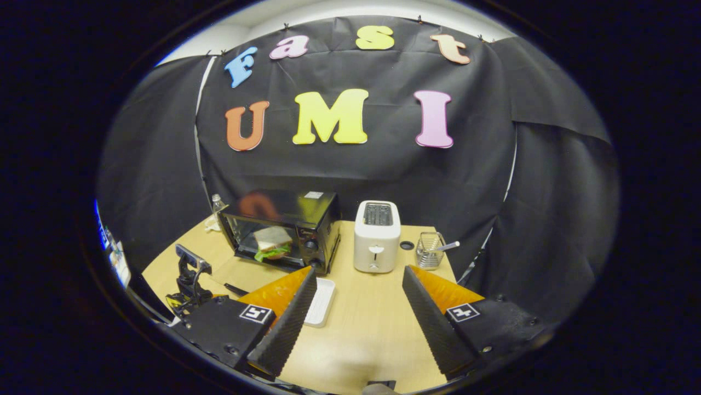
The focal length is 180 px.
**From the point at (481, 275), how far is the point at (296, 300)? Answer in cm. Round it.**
110cm

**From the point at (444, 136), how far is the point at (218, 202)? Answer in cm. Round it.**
97cm

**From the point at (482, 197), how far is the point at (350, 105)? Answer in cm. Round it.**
82cm

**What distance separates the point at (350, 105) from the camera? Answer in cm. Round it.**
69cm

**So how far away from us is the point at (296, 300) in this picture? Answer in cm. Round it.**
9cm

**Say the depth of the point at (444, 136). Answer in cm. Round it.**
65cm

